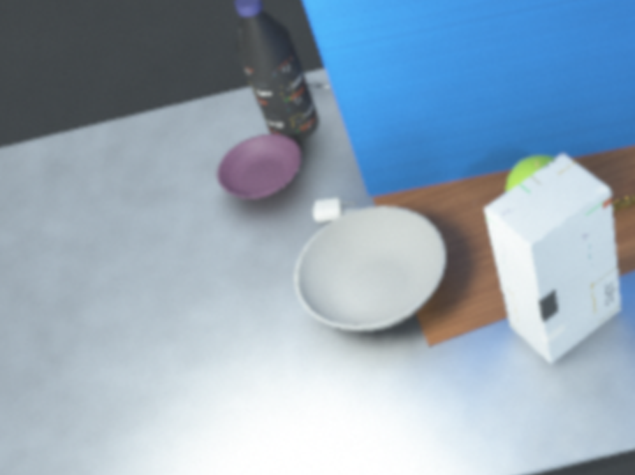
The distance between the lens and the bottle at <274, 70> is one hundred thirty-one centimetres.
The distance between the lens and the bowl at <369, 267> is one hundred twenty-three centimetres.
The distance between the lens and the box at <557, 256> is ninety-eight centimetres.
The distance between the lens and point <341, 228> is one hundred twenty-four centimetres.
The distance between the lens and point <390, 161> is one hundred twenty-six centimetres.
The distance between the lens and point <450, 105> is one hundred nineteen centimetres.
